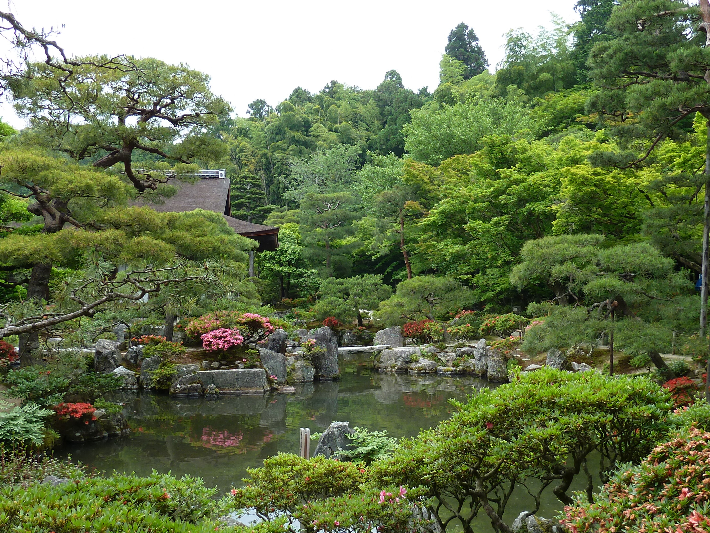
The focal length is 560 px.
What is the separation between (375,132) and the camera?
122 feet

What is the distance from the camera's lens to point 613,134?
858cm

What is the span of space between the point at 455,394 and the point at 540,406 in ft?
28.8

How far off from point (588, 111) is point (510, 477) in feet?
22.7

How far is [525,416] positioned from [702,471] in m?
1.06

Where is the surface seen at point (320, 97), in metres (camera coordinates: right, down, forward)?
(-2.54, -12.85, 43.92)

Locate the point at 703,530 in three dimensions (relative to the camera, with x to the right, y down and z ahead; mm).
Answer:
(1286, 971, 1923)

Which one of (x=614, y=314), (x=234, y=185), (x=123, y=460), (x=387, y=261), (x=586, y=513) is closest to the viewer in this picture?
(x=586, y=513)

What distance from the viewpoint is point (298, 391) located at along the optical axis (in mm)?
12536

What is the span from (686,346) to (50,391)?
8.77 m

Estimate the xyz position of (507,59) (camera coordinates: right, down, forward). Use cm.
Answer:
(748, -1000, 2756)

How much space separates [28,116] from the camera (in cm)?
905

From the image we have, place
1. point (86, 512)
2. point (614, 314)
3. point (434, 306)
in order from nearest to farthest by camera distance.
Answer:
point (86, 512) → point (614, 314) → point (434, 306)

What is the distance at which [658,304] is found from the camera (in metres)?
8.21

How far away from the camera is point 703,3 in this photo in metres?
7.83

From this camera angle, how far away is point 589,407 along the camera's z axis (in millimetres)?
3008

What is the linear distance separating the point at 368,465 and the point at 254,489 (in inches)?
84.8

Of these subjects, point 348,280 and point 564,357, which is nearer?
point 564,357

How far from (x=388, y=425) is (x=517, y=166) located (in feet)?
33.4

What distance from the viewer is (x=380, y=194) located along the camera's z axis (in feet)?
67.1

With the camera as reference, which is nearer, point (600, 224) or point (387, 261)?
point (600, 224)

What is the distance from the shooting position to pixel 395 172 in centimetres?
2349
